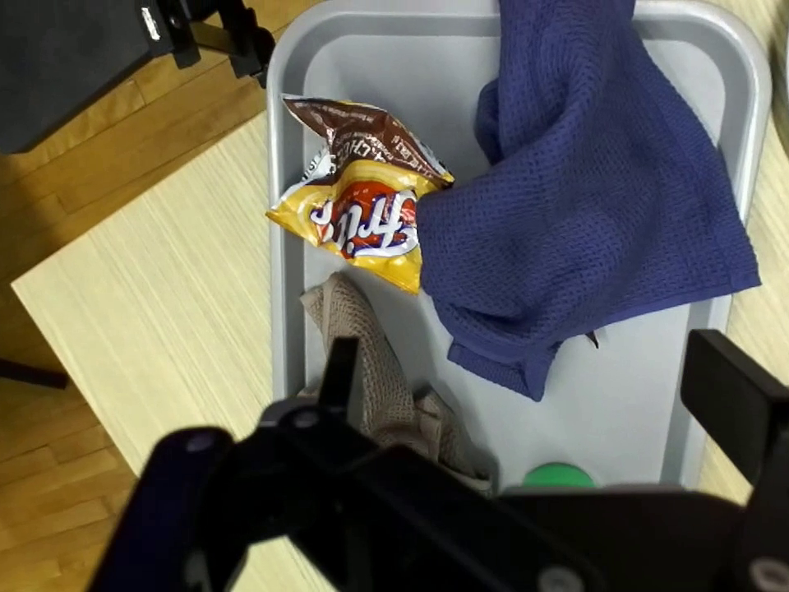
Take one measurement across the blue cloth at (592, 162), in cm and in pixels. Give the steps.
Physical span ≈ 17.9 cm
Endpoints: (422, 251), (692, 110)
Span in pixels = √((692 - 422)² + (251 - 110)²) = 305 px
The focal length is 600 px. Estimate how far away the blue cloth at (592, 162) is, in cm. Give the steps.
Distance from the camera = focal length × physical span / span in pixels = 600 × 17.9 / 305 = 35.2 cm
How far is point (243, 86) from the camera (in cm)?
118.3
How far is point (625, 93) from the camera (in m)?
0.335
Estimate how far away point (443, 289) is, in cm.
35.1
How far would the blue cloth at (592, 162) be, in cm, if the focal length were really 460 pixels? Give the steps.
Distance from the camera = focal length × physical span / span in pixels = 460 × 17.9 / 305 = 27.0 cm
